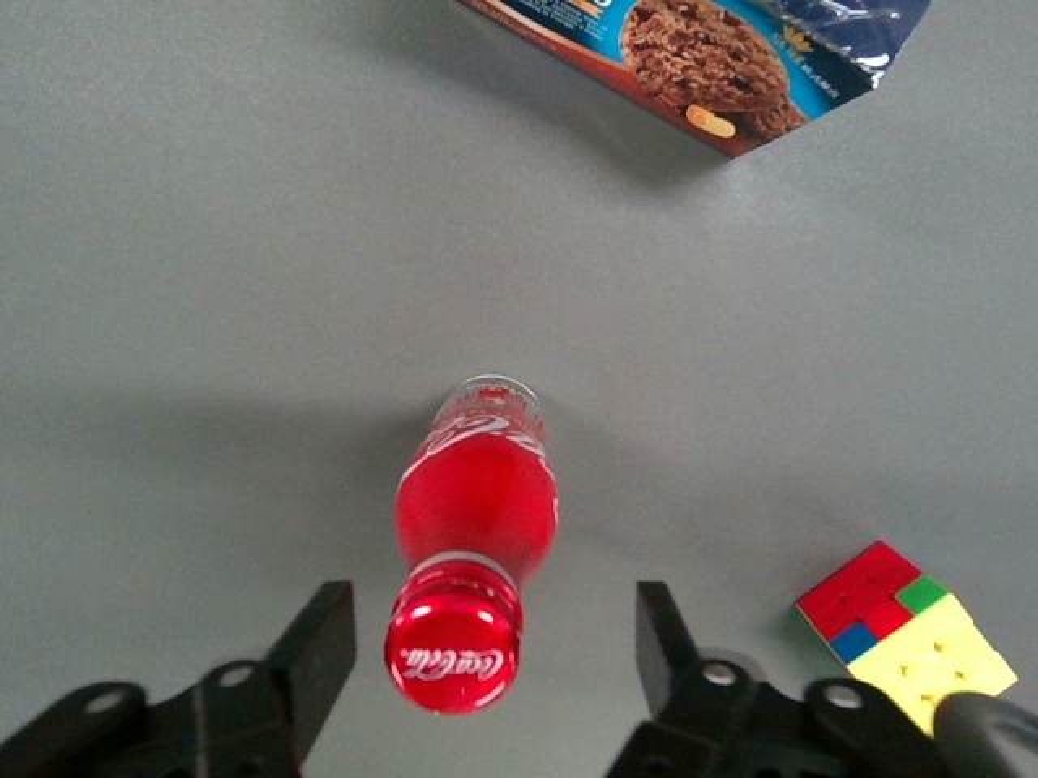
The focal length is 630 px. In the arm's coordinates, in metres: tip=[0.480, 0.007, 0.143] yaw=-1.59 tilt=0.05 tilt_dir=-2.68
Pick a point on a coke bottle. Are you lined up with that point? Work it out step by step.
Coke bottle: pixel (476, 503)
Spot straight below the gripper: (487, 604)
Error right in the picture ≈ -0.002 m
Error up in the picture ≈ 0.023 m
Picture right, in the arm's axes = (cos(yaw), sin(yaw)) = (cos(-1.59), sin(-1.59)) = (-0.019, -1.000)
Picture up, in the arm's axes = (-sin(yaw), cos(yaw)) = (1.000, -0.019)
Move = error right * picture right + error up * picture up = -0.002 * (-0.019, -1.000) + 0.023 * (1.000, -0.019) = (0.023, 0.002) m
Goal = tip + move = (0.480, 0.007) + (0.023, 0.002) = (0.503, 0.009) m
Length of the move = sqrt(0.023^2 + 0.002^2) = 0.023 m
Lined up (within 0.02 m)? 0.023 >= 0.02, so no
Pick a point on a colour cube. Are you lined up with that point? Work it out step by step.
Colour cube: pixel (891, 634)
Spot straight below the gripper: (487, 604)
Error right in the picture ≈ 0.168 m
Error up in the picture ≈ -0.075 m
Picture right, in the arm's axes = (cos(yaw), sin(yaw)) = (cos(-1.59), sin(-1.59)) = (-0.019, -1.000)
Picture up, in the arm's axes = (-sin(yaw), cos(yaw)) = (1.000, -0.019)
Move = error right * picture right + error up * picture up = 0.168 * (-0.019, -1.000) + (-0.075) * (1.000, -0.019) = (-0.078, -0.167) m
Goal = tip + move = (0.480, 0.007) + (-0.078, -0.167) = (0.402, -0.160) m
Length of the move = sqrt((-0.078)^2 + (-0.167)^2) = 0.184 m
Lined up (within 0.02 m)? 0.184 >= 0.02, so no
